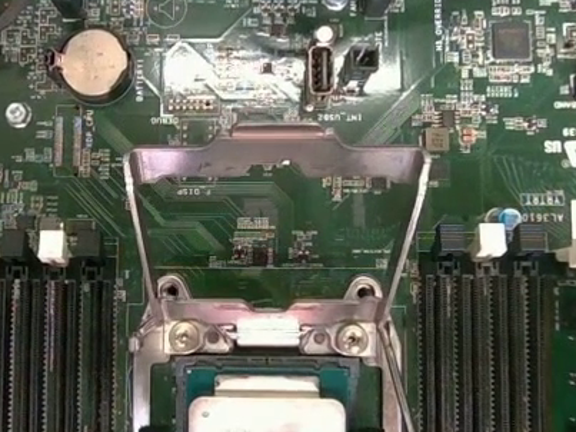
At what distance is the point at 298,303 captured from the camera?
0.524 feet

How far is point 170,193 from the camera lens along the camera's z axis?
164 mm

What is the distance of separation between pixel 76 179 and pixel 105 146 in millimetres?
13

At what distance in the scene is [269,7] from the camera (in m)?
0.171

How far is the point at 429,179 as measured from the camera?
6.68 inches

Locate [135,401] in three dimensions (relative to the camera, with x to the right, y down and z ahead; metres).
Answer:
(-0.043, 0.053, 0.157)

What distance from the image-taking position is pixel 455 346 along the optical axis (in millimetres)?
164

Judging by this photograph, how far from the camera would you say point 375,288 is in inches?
6.51

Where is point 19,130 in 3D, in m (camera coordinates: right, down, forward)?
(-0.080, -0.026, 0.162)

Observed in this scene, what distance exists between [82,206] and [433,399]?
0.114 m

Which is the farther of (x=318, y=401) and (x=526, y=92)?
(x=526, y=92)

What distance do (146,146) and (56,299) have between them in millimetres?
58

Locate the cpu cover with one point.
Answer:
(279,153)

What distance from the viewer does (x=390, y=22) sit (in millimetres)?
173

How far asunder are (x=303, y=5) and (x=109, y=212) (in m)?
0.085

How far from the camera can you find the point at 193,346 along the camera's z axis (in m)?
0.155
